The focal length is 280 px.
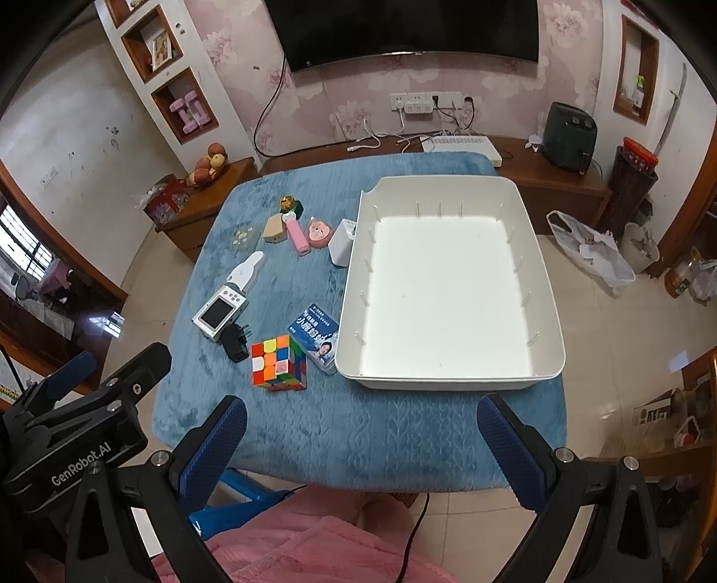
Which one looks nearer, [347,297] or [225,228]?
[347,297]

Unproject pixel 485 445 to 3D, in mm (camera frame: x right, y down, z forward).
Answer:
(146, 153, 282)

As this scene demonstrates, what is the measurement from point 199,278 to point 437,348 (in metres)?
0.485

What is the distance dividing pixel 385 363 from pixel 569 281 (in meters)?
1.187

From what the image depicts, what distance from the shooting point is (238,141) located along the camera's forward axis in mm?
1082

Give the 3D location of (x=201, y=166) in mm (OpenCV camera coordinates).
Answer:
(-767, -715, 1005)

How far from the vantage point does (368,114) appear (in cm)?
106.5

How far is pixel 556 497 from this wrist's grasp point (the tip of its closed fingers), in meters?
0.097

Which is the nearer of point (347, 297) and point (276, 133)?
point (347, 297)

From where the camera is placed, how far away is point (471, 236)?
41.9cm

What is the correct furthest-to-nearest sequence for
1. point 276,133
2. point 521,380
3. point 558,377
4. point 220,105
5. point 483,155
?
point 276,133
point 220,105
point 483,155
point 558,377
point 521,380

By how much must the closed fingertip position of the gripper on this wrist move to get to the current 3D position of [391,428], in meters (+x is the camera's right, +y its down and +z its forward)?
(0.034, 0.098, 0.186)

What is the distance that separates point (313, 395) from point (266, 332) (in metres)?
0.130

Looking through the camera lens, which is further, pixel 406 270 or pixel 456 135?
pixel 456 135

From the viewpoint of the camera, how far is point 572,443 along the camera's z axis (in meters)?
0.743

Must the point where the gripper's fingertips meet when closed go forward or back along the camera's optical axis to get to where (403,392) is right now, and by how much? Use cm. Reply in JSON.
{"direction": "forward", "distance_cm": 20.4}

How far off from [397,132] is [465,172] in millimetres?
886

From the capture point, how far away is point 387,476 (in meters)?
0.287

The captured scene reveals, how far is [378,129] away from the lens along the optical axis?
1.137 meters

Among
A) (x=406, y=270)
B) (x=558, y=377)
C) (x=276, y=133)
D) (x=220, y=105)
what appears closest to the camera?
(x=558, y=377)

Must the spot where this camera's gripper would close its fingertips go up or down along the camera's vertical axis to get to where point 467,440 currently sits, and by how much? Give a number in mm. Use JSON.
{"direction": "down", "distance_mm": 111}

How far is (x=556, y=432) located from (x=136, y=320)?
220.1 cm

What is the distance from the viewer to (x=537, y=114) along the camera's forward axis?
0.881 meters

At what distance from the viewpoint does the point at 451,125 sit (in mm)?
1061

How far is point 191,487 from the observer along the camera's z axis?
59mm

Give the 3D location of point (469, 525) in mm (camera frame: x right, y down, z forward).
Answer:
(374, 732, 710)

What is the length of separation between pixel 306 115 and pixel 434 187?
1.097 meters
